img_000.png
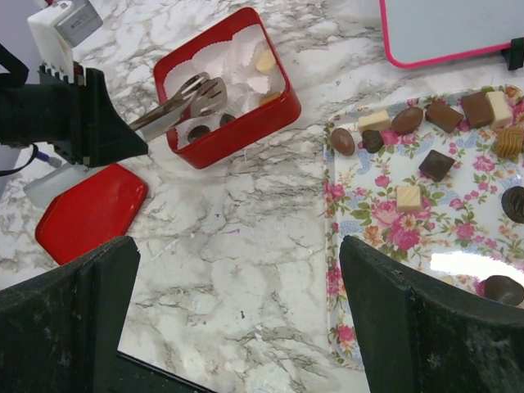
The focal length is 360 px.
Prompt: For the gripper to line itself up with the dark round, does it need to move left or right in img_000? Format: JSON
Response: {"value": "right"}

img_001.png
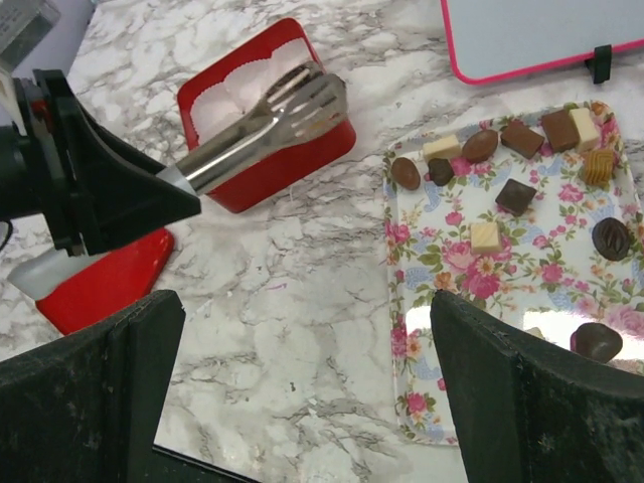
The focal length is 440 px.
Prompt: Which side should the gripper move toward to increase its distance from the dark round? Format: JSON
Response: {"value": "left"}

